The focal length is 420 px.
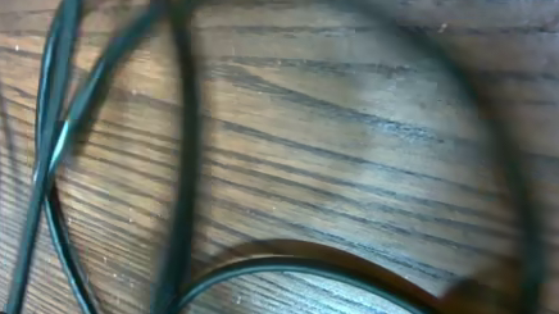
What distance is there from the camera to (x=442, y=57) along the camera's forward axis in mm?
92

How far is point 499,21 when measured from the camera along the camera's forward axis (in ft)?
0.288

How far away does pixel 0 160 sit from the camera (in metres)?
0.154

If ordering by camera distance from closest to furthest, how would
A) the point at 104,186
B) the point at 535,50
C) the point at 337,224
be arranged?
the point at 535,50
the point at 337,224
the point at 104,186

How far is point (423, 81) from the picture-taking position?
0.310 feet

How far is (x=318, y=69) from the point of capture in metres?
0.102

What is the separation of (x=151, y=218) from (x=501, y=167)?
96 mm

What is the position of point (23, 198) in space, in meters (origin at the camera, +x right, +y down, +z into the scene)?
(-0.101, 0.016, 0.153)

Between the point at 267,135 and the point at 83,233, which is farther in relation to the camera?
the point at 83,233

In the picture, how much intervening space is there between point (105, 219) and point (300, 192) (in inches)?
2.85

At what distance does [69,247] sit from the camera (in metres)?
0.147

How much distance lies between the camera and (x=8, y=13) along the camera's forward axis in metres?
0.138

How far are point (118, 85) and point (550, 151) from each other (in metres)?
0.111

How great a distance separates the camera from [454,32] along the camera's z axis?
91mm

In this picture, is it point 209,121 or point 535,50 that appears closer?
point 535,50

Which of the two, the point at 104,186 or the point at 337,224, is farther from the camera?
the point at 104,186

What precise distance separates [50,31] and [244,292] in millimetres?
106

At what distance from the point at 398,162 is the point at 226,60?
0.165 feet

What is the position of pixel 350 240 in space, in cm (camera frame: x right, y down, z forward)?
(1.8, 2.1, 10.6)

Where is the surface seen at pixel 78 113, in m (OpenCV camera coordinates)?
(-0.067, -0.015, 0.133)

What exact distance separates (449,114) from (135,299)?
0.372 ft

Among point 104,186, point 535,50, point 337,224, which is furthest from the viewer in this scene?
point 104,186

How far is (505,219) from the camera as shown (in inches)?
3.66
